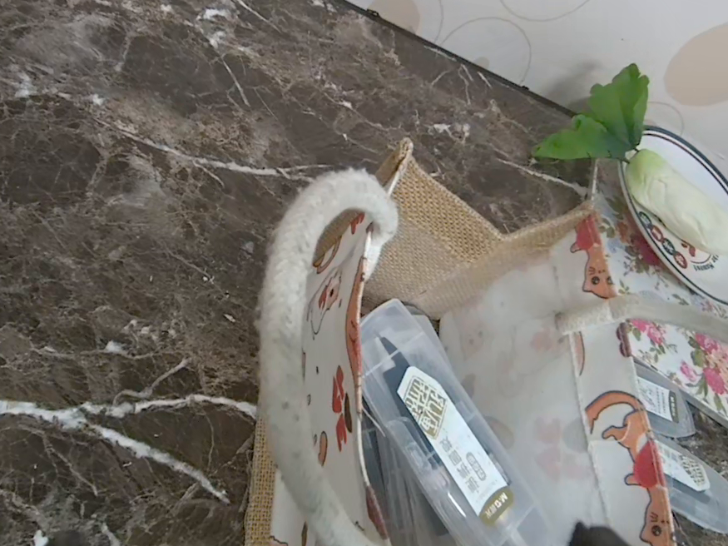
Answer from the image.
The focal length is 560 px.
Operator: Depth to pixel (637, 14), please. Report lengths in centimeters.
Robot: Approximately 56.6 centimeters.
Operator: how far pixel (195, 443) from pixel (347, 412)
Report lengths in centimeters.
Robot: The distance is about 14.3 centimeters.
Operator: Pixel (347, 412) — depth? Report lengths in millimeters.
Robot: About 203 millimeters.
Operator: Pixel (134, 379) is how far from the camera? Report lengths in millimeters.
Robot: It's about 305 millimeters away.
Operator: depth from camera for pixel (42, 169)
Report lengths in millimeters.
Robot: 326 millimeters from the camera.
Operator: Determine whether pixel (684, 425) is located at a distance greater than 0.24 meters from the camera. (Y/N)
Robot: Y
